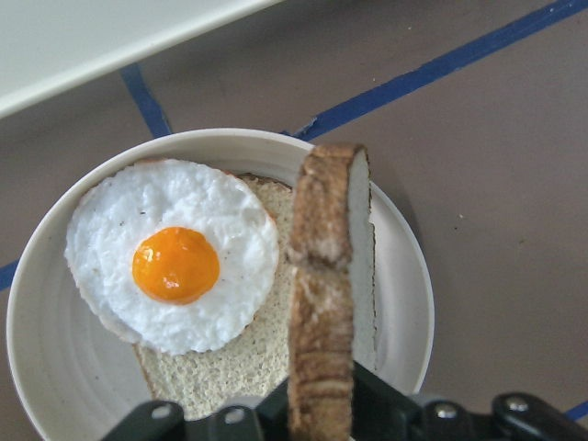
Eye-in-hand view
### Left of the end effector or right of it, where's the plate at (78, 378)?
Pretty sure it's left.

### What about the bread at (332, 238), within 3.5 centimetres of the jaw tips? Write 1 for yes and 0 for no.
0

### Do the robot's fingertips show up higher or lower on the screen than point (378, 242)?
In the photo, the robot's fingertips appear lower than point (378, 242).

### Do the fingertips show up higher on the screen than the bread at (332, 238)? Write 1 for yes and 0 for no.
0.

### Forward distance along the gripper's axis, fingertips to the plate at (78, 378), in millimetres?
Still 49 millimetres.

